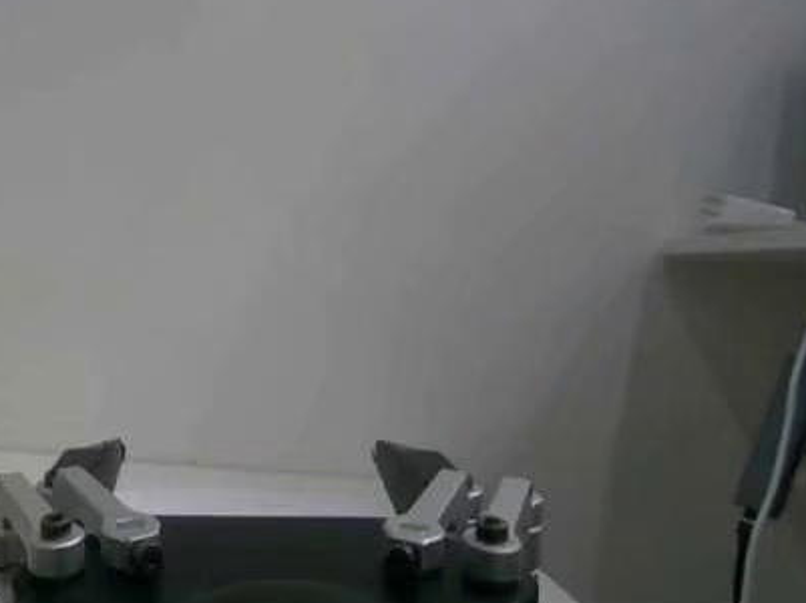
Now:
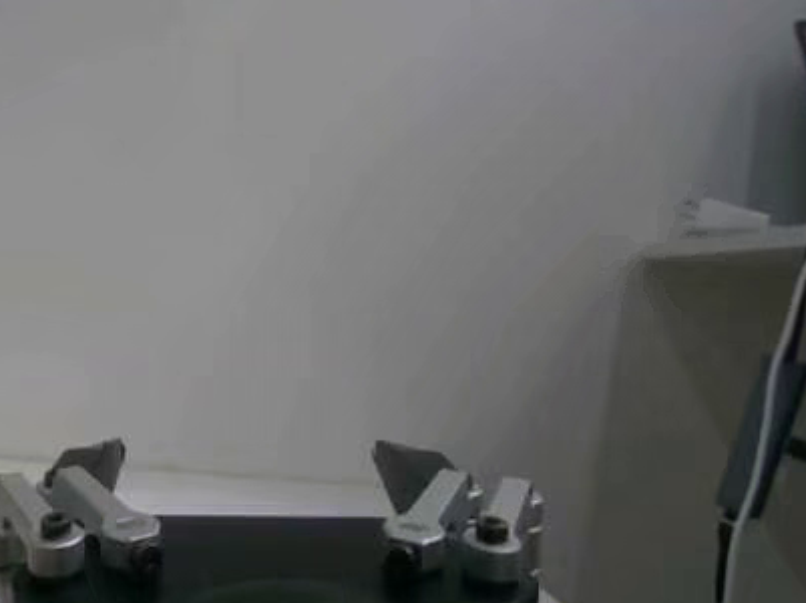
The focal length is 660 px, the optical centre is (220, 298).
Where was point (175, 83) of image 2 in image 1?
[196, 84]
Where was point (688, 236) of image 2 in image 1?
[710, 233]
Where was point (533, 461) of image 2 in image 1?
[551, 456]
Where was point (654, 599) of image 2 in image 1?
[671, 594]
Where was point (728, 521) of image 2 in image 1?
[748, 520]
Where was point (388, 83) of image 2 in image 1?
[408, 81]
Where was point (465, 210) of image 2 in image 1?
[484, 207]
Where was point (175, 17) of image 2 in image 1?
[195, 18]
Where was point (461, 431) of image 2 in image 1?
[479, 427]
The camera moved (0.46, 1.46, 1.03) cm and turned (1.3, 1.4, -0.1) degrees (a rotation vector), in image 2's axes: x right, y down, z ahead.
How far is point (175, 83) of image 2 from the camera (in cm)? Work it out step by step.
Same point in image 1: (196, 84)
Lens distortion: small
With the camera's turn undone = (196, 84) rotated by (-1.3, -1.4, 0.1) degrees = (180, 100)
Disparity in y = 100 - 83 = 17 px
Pixels from centre = 100 - 298 = -198 px
Depth = (focal length * move down - pixels from centre * move ahead) / disparity = (660 * 1.46 - (-198) * 1.03) / 17 = (963.6 - (-203.94)) / 17 = 1167.54 / 17 = 68.7 cm
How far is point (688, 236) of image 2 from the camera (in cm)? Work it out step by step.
Same point in image 1: (710, 233)
Lens distortion: small
With the camera's turn undone = (710, 233) rotated by (-1.3, -1.4, 0.1) degrees = (685, 250)
Disparity in y = 250 - 236 = 14 px
Pixels from centre = 250 - 298 = -48 px
Depth = (focal length * move down - pixels from centre * move ahead) / disparity = (660 * 1.46 - (-48) * 1.03) / 14 = (963.6 - (-49.44)) / 14 = 1013.04 / 14 = 72.4 cm
